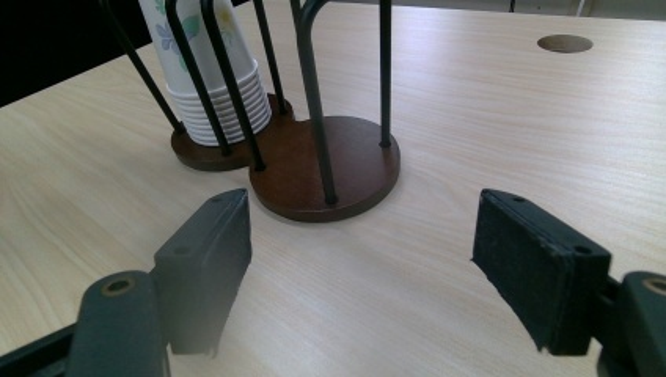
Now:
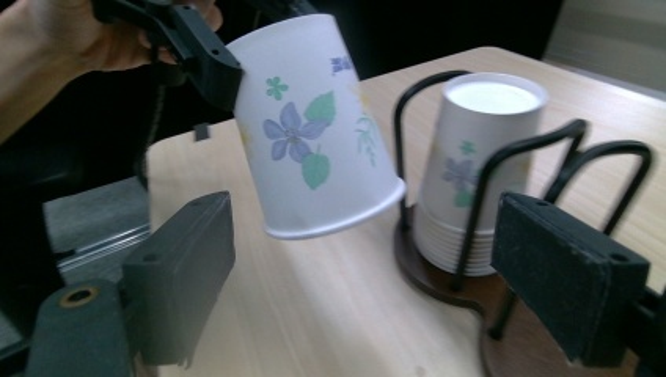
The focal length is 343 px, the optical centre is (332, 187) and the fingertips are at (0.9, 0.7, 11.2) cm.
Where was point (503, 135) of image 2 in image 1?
out of view
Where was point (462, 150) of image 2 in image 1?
[159, 10]
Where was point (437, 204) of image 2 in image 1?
[173, 75]
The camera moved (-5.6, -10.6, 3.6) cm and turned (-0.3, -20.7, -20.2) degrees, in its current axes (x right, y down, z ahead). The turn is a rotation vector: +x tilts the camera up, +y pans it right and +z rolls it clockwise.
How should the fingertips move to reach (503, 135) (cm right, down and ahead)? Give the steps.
Same point in image 1: out of view, so can't triangulate
Depth by eye ~ 17.7 cm
Right of the camera = (x - centre x) * depth / focal length = (503 - 332) * 17.7 / 343 = 8.8 cm
Down from the camera = (y - centre y) * depth / focal length = (135 - 187) * 17.7 / 343 = -2.7 cm
Offset = (right, down, depth) - fingertips = (8.8, -2.7, 17.7) - (0.9, 0.7, 11.2) = (7.9, -3.4, 6.5) cm
Between the fingers? no
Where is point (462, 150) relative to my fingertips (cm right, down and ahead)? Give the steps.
Same point in image 1: (159, 10)
Lens distortion: small
With the camera's turn undone = (159, 10) rotated by (0.3, 20.7, 20.2) degrees = (357, -4)
Disparity in y = -4 - 150 = -154 px
Pixels from centre = -4 - 187 = -191 px
Depth = (focal length * move down - pixels from centre * move ahead) / disparity = (343 * (-10.6) - (-191) * 3.6) / (-154) = (-3635.8 - (-687.6)) / (-154) = -2948.2 / (-154) = 19.1 cm
Right of the camera = (x - centre x) * depth / focal length = (462 - 332) * 19.1 / 343 = 7.2 cm
Down from the camera = (y - centre y) * depth / focal length = (150 - 187) * 19.1 / 343 = -2.1 cm
Offset = (right, down, depth) - fingertips = (7.2, -2.1, 19.1) - (0.9, 0.7, 11.2) = (6.3, -2.8, 7.9) cm
Between the fingers? no
